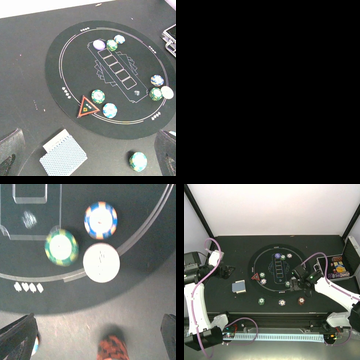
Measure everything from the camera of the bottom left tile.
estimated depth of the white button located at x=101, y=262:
18.4 centimeters
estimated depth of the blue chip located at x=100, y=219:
17.2 centimeters
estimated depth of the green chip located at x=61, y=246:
17.6 centimeters
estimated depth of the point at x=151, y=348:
19.0 centimeters
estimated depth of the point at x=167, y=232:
17.9 centimeters
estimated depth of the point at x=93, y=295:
19.4 centimeters
